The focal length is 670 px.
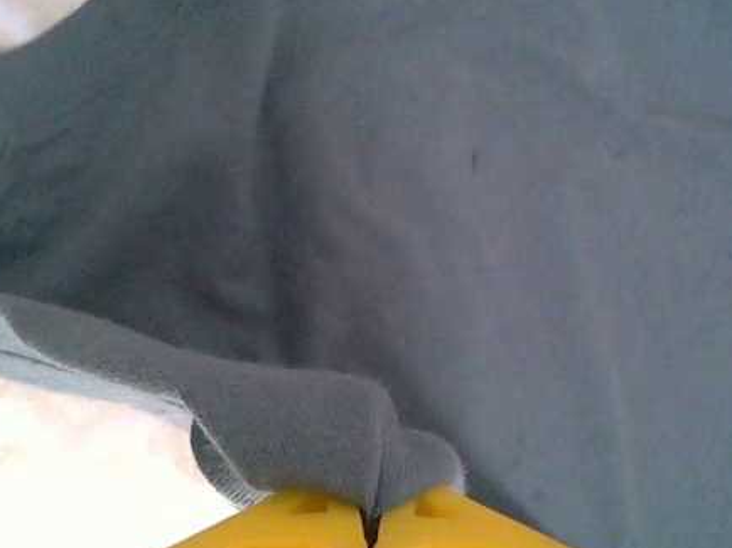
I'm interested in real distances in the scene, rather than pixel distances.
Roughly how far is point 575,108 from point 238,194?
17.5 cm

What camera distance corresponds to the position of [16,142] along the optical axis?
0.24m

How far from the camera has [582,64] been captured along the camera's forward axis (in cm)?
32.8

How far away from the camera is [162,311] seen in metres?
0.26

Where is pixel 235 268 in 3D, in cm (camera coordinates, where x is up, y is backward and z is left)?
(0.2, -26.9, 5.3)

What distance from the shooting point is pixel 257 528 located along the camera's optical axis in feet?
0.24

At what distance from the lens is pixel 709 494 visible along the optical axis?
404 millimetres

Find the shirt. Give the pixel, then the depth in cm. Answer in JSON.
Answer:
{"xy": [564, 179], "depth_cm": 33.1}

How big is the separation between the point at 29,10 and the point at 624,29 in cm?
27.3

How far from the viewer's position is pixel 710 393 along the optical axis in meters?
0.39

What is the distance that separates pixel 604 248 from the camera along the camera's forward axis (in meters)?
0.35

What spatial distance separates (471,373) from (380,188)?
0.10 metres

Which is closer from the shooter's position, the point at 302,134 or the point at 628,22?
the point at 302,134

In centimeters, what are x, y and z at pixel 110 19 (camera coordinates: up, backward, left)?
(9.4, -24.2, 9.4)

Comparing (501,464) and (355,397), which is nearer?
(355,397)

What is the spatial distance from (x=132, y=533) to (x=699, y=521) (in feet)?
1.09

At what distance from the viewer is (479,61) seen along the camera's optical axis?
0.30 m

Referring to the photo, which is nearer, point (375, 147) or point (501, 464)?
point (375, 147)
